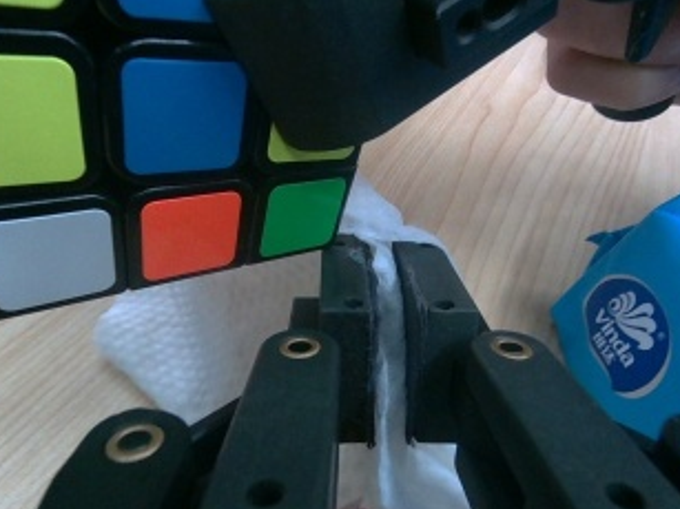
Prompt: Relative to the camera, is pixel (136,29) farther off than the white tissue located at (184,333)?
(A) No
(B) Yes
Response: (A) No

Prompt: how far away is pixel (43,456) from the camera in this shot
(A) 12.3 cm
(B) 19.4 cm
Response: (A) 12.3 cm

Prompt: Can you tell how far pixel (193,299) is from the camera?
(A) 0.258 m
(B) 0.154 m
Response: (B) 0.154 m

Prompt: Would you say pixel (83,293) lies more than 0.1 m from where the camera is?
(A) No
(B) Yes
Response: (A) No

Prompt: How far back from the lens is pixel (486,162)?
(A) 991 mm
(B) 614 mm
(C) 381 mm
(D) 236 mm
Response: (D) 236 mm

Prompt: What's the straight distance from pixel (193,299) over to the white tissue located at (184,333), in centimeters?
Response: 1.2 cm

